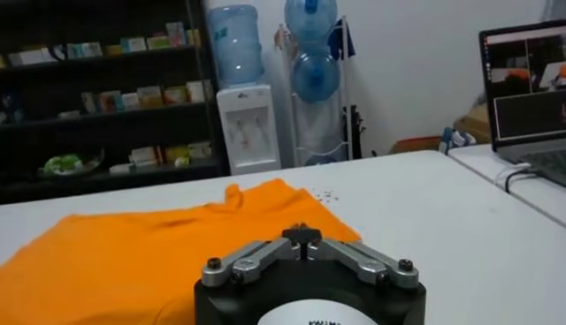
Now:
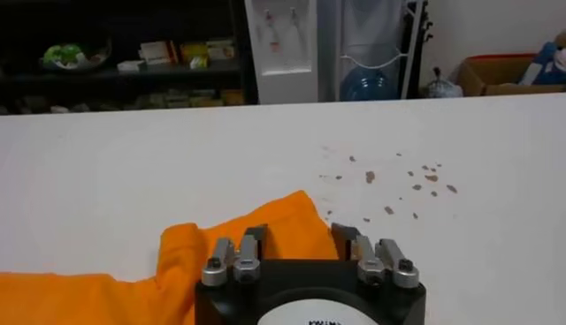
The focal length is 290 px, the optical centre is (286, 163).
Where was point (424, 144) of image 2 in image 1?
[325, 180]
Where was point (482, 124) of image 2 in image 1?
[355, 169]
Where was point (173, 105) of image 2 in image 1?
hidden
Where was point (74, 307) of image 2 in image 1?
[159, 255]
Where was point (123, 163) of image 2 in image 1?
[163, 206]
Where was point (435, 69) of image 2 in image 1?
[372, 152]
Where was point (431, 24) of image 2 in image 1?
[362, 120]
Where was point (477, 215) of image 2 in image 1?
[342, 203]
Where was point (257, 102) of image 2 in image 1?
hidden
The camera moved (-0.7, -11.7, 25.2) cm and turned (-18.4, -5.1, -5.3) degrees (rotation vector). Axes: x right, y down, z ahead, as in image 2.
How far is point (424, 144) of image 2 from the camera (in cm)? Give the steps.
In image 1: (325, 180)
Lens distortion: small
Without the rotation = (325, 180) rotated by (18.4, 5.1, 5.3) degrees = (356, 90)
Disparity in x = 356 - 424 = -68 px
Pixels from centre = 356 - 286 = 70 px
Depth = (focal length · move right - pixels from centre · move ahead) / disparity = (290 · (-0.7) - 70 · 25.2) / (-68) = (-203 - 1764) / (-68) = -1967 / (-68) = 28.9 cm
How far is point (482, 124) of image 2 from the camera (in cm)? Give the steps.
In image 1: (355, 169)
Lens distortion: small
Without the rotation = (355, 169) rotated by (18.4, 5.1, 5.3) degrees = (390, 80)
Disparity in x = 390 - 482 = -92 px
Pixels from centre = 390 - 286 = 104 px
Depth = (focal length · move right - pixels from centre · move ahead) / disparity = (290 · (-0.7) - 104 · 25.2) / (-92) = (-203 - 2620.8) / (-92) = -2823.8 / (-92) = 30.7 cm
